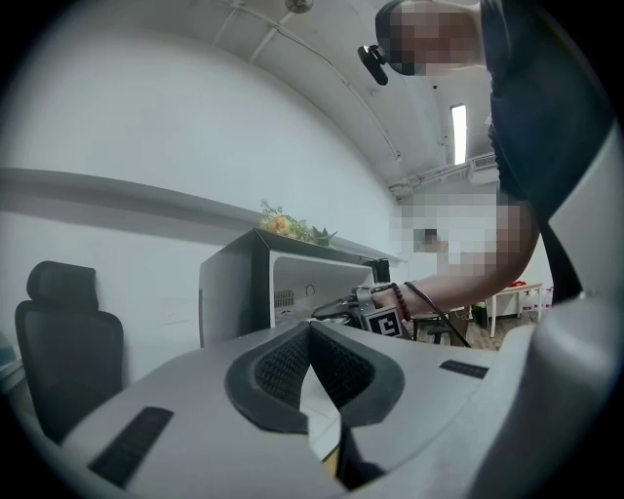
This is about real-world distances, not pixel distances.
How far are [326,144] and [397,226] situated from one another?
2035 millimetres

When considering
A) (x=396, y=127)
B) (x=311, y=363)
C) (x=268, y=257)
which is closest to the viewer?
(x=311, y=363)

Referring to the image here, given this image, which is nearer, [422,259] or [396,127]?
[396,127]

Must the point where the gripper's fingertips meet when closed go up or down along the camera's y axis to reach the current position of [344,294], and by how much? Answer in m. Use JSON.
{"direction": "down", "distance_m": 0.102}

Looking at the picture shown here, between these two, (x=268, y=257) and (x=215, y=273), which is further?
(x=215, y=273)

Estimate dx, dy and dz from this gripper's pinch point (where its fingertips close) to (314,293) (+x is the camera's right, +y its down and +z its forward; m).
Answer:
(0.004, 0.107, 0.403)

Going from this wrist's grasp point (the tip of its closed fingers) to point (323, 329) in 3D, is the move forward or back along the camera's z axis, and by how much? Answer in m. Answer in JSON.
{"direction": "back", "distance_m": 0.019}

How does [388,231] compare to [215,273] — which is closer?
[215,273]

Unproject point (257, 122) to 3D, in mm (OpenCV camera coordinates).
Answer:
(-347, -829, 752)

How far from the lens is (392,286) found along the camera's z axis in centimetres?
25.8

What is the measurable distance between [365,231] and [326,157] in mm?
834

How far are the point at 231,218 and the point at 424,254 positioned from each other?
3.476 m

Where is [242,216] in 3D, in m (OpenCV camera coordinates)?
(-0.349, -0.164, 0.697)

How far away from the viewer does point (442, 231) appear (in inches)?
98.80

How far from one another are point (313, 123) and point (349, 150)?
0.671 metres

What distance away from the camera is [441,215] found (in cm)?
255.3

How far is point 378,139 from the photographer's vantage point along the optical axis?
5.667 feet

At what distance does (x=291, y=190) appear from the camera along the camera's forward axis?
869mm

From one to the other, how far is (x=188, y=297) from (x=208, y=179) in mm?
511

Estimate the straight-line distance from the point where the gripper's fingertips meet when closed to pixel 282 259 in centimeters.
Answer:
9.0

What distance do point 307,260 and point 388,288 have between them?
0.198 meters

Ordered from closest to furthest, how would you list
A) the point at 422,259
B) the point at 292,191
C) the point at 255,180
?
the point at 255,180 → the point at 292,191 → the point at 422,259

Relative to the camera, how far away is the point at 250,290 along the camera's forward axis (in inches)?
5.29

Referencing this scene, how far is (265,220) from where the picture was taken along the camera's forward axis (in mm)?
336

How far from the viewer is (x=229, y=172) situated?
60.2 centimetres

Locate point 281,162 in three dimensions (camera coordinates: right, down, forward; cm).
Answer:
(-19.0, -55.3, 84.6)

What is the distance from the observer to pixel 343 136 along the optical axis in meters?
1.649
